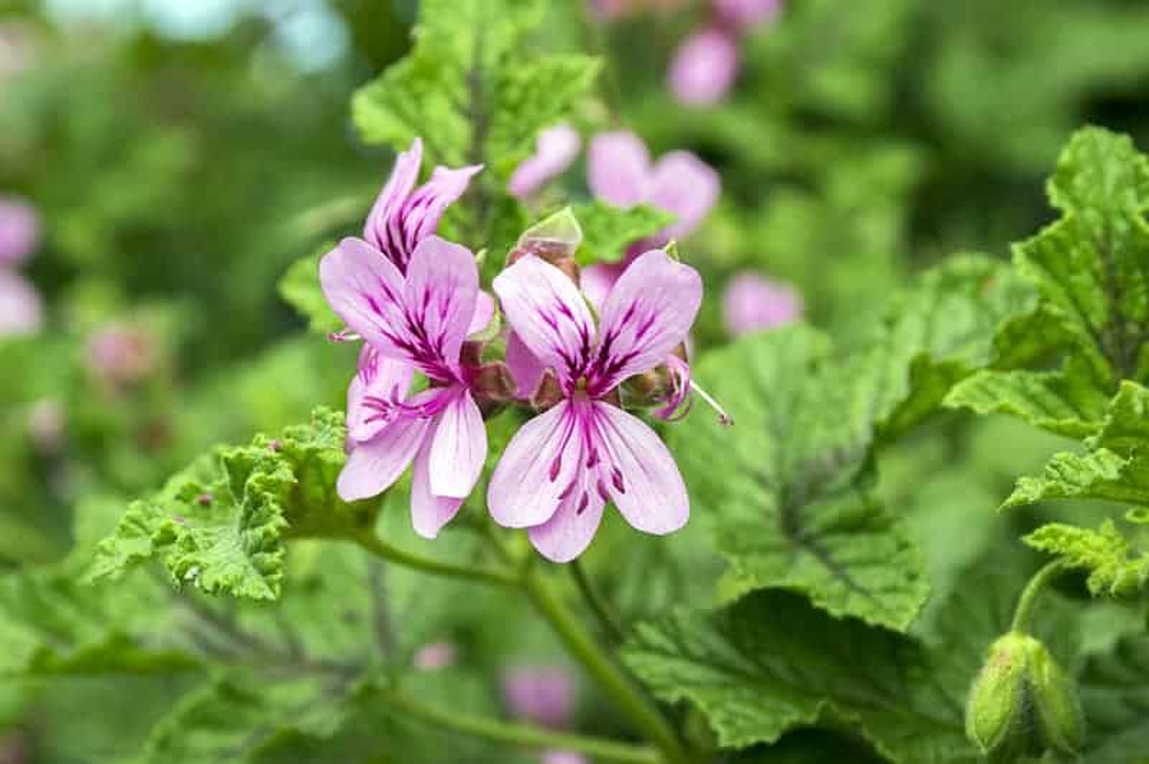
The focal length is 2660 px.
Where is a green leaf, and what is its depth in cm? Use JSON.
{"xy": [797, 481], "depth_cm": 37.1}
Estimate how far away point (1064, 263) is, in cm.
33.9
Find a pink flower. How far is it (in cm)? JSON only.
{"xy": [585, 414], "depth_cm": 32.1}
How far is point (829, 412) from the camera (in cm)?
37.4
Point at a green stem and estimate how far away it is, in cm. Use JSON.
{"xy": [431, 563], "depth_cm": 35.5}
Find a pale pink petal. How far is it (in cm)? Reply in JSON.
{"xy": [441, 295], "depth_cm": 31.3}
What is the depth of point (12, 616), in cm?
39.3
